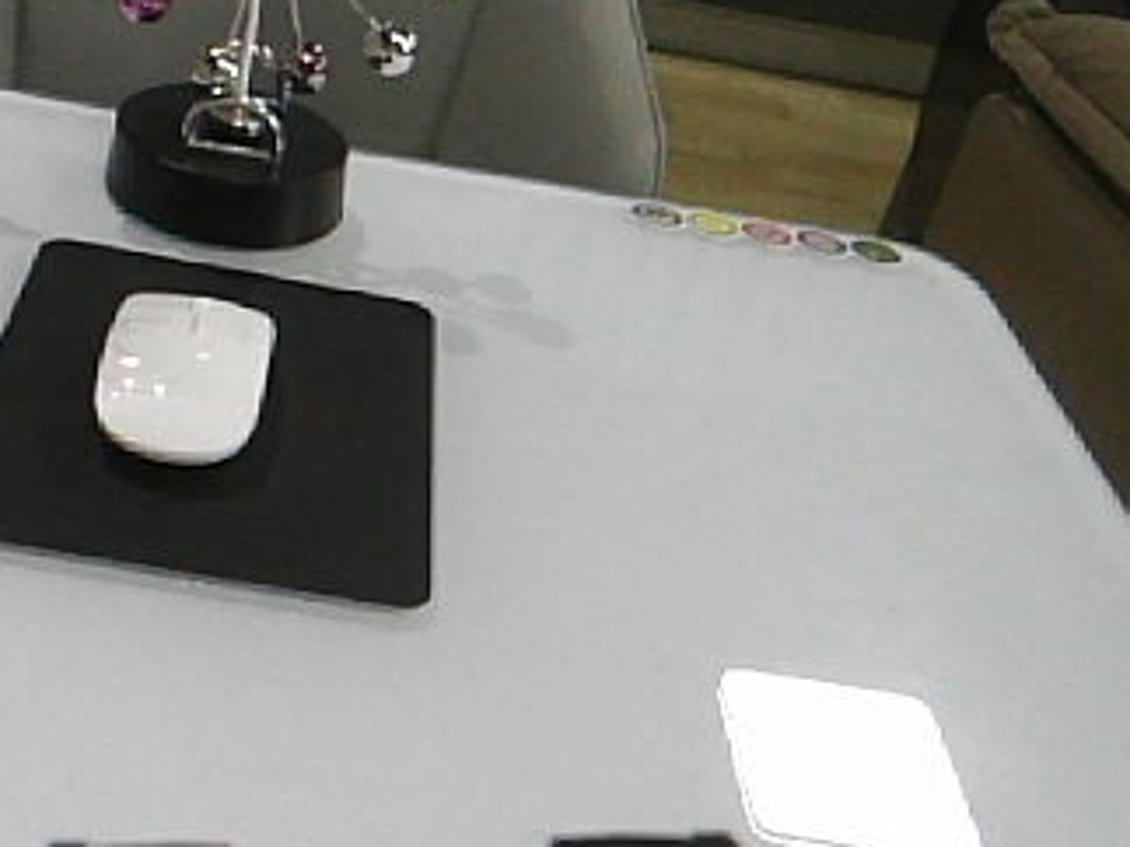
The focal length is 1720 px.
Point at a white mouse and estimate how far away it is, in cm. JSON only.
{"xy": [180, 383], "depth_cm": 59.4}
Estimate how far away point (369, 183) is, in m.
0.813
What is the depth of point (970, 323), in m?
0.809
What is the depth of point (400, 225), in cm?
78.4
